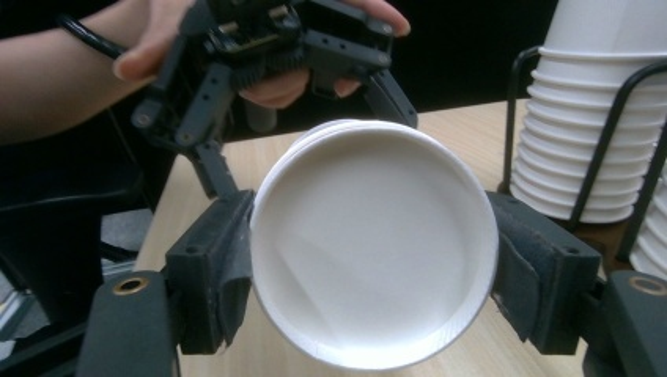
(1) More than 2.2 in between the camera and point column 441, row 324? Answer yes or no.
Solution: Yes.
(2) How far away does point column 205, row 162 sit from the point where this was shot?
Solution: 16.0 cm.
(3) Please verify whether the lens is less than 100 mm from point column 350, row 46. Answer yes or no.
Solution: No.
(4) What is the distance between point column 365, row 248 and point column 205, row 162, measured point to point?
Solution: 10.5 cm.
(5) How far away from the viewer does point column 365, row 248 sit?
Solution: 8.5 cm.
